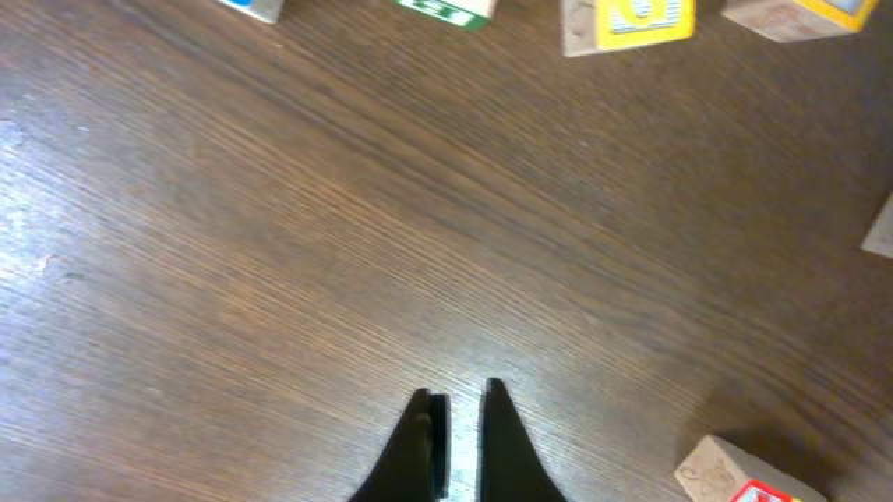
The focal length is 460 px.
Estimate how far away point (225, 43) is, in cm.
15.4
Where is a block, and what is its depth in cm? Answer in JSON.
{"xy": [606, 25], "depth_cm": 13.8}
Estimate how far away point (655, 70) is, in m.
0.174
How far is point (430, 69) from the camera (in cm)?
16.4
